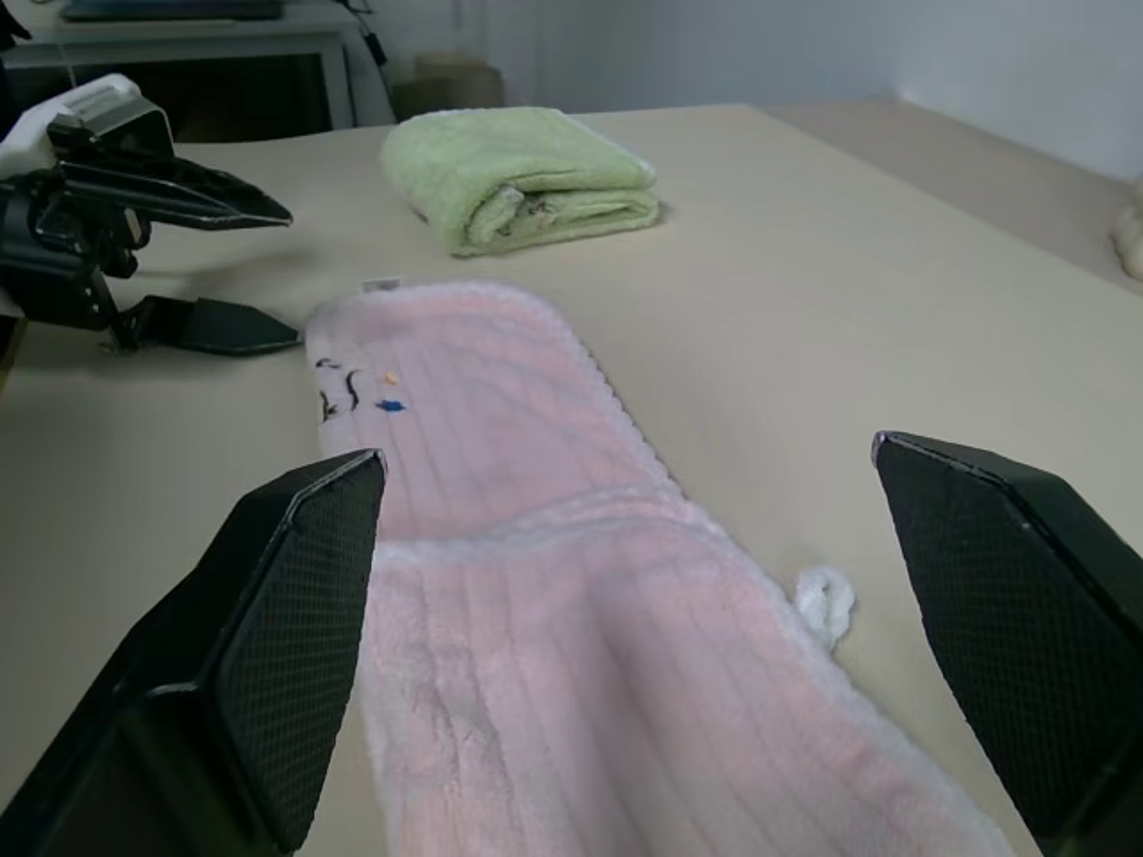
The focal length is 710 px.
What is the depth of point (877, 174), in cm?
57.0
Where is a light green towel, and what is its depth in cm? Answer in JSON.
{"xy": [506, 179], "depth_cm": 40.1}
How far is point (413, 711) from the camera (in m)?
0.195
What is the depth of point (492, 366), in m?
0.331
